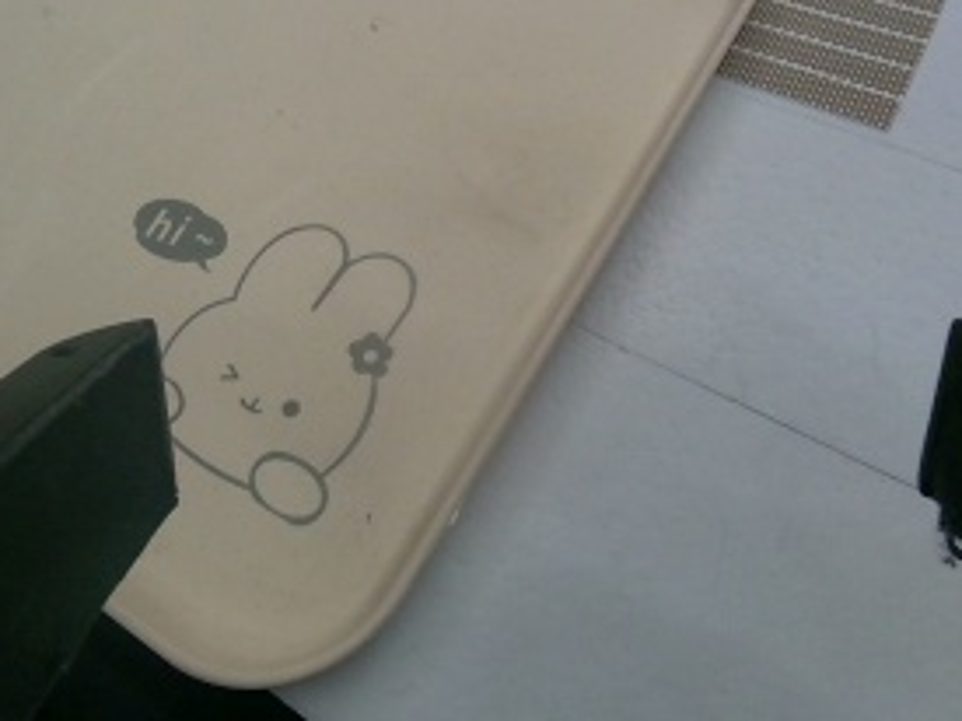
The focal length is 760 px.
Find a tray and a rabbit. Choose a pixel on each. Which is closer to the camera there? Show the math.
Tray: pixel (267, 113), depth ~ 23.9 cm
Rabbit: pixel (278, 362), depth ~ 19.7 cm
Depths: 19.7 < 23.9
Closer to the camera: rabbit
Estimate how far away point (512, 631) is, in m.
0.163
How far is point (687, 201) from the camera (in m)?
0.212
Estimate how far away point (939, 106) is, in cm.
22.0
